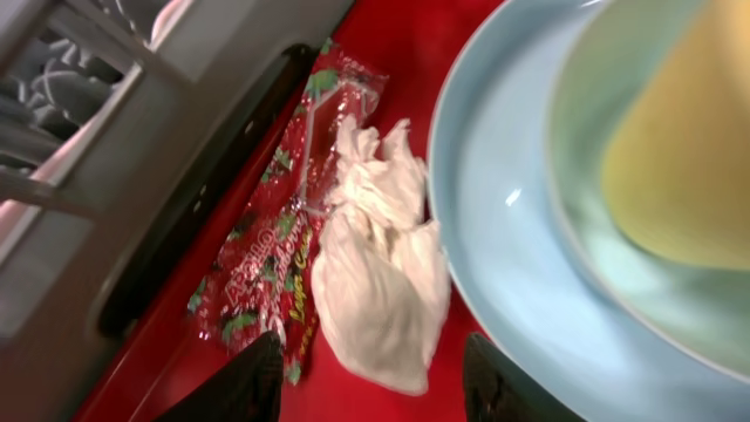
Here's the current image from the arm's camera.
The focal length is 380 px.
Would the plate at pixel <621, 376> mostly fit inside a crop of the image's right half?
a) yes b) no
a)
Suppose the red wrapper and a cup placed at the exact middle of the image trade positions. Which way does the cup travel, left or right?
a) left b) right
a)
Do you disagree or agree: the gripper isn't to the left of the red wrapper in the wrist camera image.
a) disagree b) agree
b)
To centre the plate at pixel <621, 376> in the frame, would a left or right pan of the camera help?
a) left b) right
b)
